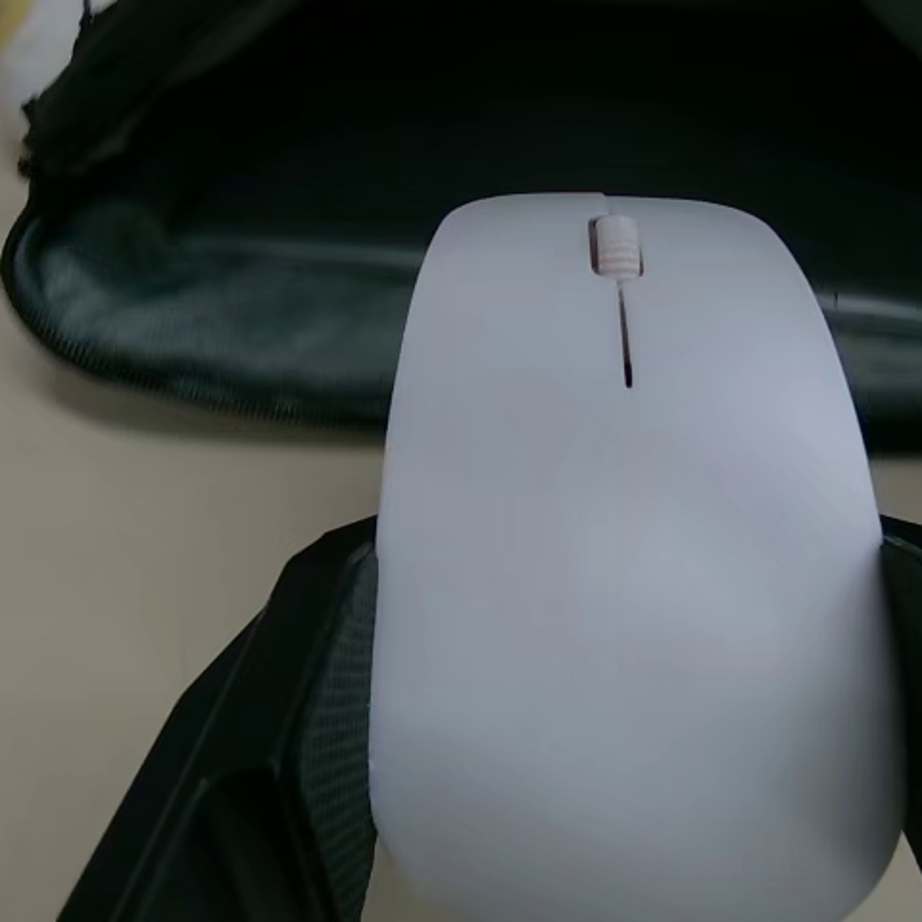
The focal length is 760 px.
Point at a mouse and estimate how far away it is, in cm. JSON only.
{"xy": [634, 719], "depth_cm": 7.1}
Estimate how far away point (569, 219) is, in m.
0.11
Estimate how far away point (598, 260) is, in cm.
10.0
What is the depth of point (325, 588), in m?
0.07
